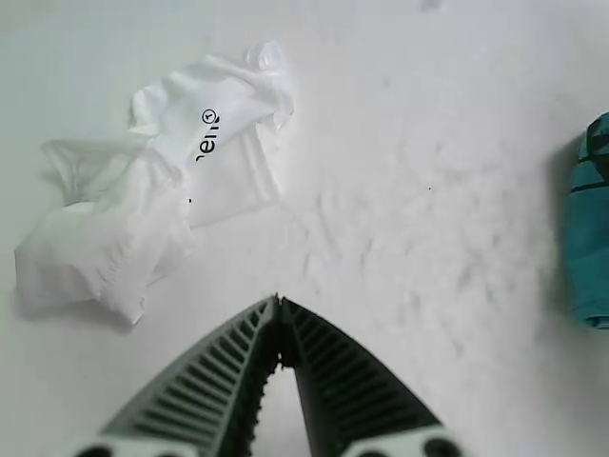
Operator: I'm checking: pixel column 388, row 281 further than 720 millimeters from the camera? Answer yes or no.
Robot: No.
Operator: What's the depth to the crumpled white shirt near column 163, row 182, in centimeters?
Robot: Approximately 31.9 centimeters.
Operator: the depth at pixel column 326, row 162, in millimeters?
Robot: Approximately 336 millimeters.
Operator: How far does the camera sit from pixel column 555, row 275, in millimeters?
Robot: Approximately 286 millimeters.
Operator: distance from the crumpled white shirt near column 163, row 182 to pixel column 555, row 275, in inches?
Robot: Approximately 11.0 inches.
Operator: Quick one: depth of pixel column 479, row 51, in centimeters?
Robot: Approximately 34.2 centimeters.
